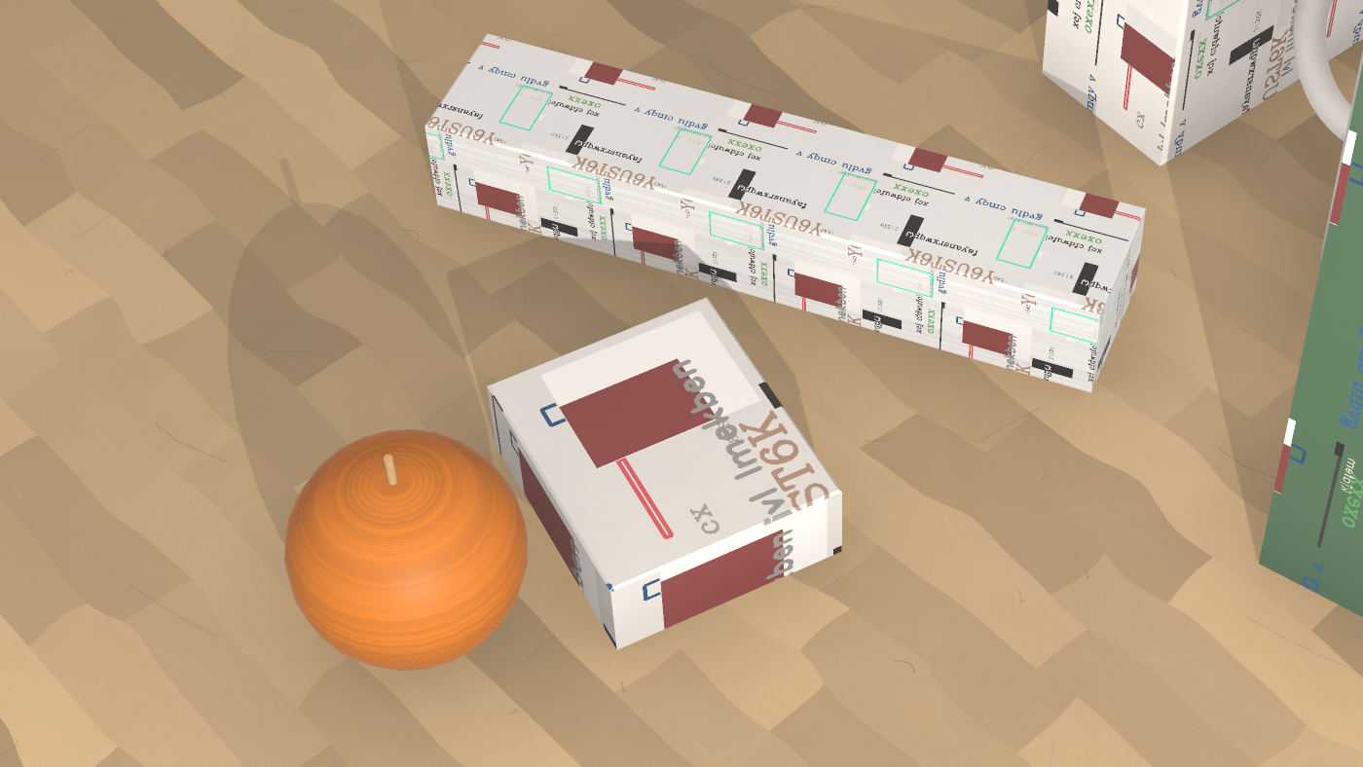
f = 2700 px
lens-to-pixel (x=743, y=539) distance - 75.0 cm
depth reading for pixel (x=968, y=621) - 76.2 cm
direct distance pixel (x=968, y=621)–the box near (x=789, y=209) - 14.0 cm
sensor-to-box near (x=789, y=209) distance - 81.5 cm
